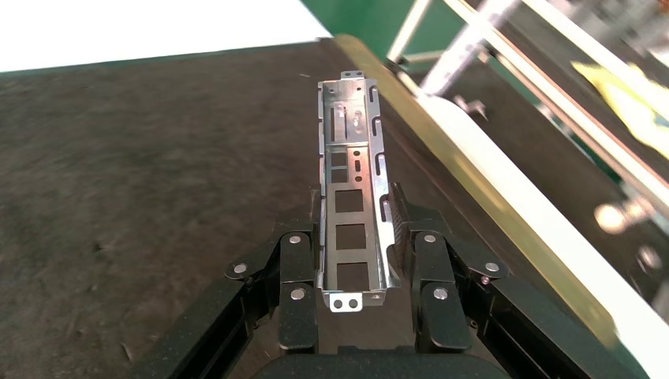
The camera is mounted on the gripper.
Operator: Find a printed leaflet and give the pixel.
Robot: I don't see a printed leaflet.
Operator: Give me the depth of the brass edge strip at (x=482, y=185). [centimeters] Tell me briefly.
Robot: Looks like 38.0 centimetres.
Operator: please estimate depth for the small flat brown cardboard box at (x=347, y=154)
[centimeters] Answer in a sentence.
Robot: This photo doesn't show any small flat brown cardboard box.
